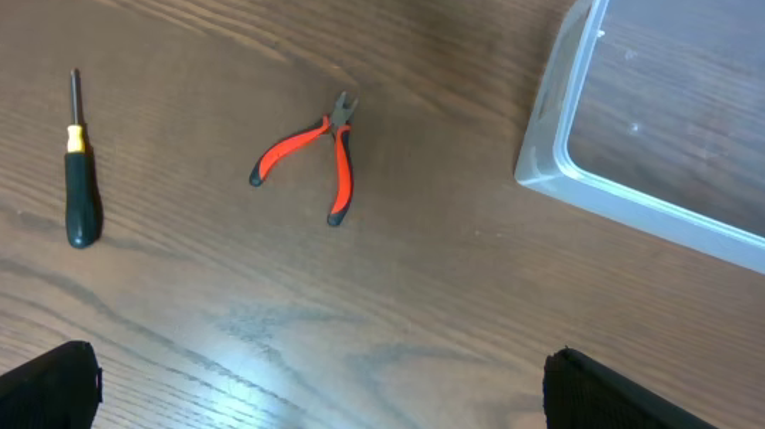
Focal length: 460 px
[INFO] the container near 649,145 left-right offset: Right: 0.273 m
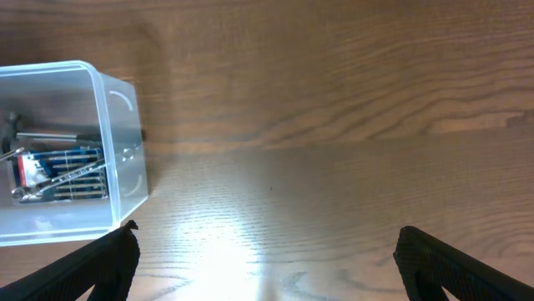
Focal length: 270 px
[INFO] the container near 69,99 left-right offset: Left: 0.271 m
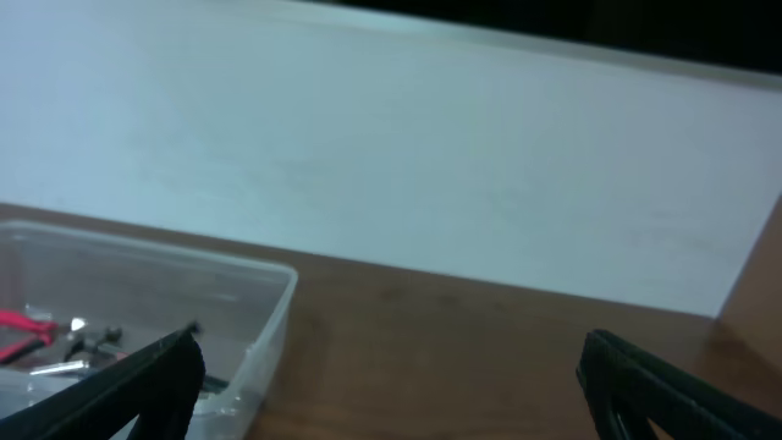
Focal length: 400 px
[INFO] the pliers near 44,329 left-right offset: Left: 0.330 m
